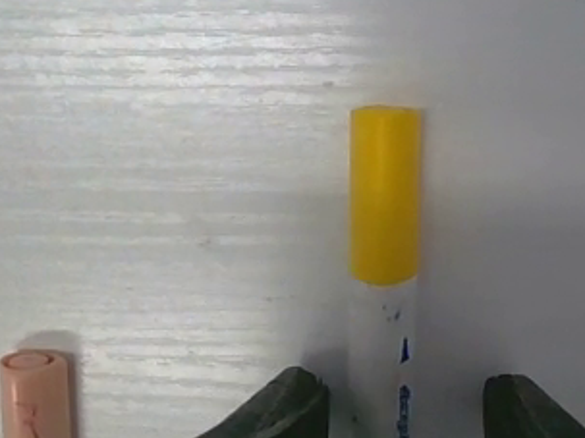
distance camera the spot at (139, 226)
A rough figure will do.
About 15 centimetres from the camera.
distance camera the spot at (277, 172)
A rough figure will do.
About 14 centimetres from the camera.
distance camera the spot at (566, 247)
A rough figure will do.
About 14 centimetres from the camera.
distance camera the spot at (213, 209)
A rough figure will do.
About 15 centimetres from the camera.
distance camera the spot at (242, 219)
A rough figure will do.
About 15 centimetres from the camera.
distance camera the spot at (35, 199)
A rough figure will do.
About 15 centimetres from the camera.
